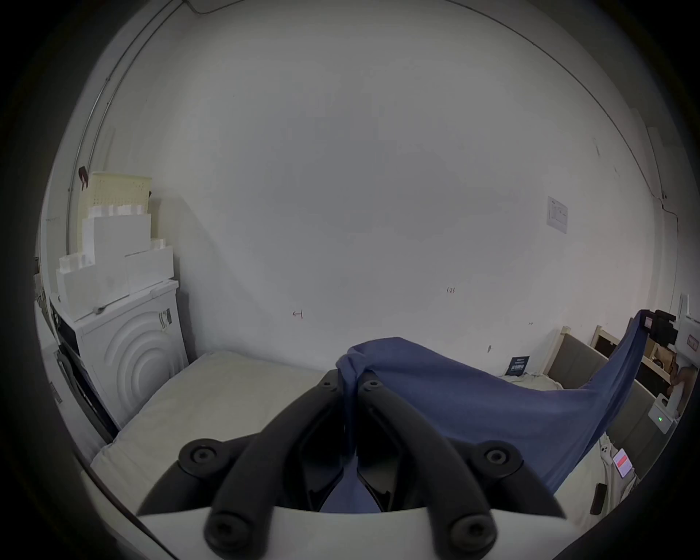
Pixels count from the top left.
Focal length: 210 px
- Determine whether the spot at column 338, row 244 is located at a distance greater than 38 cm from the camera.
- yes
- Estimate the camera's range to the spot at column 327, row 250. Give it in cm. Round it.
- Maybe 80 cm.
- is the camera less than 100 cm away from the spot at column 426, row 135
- yes
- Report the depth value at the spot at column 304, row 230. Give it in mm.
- The spot at column 304, row 230 sits about 782 mm away.
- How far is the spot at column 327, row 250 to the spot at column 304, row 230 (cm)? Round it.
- Straight line: 12 cm.
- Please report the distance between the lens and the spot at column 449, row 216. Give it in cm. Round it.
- I'd estimate 76 cm.
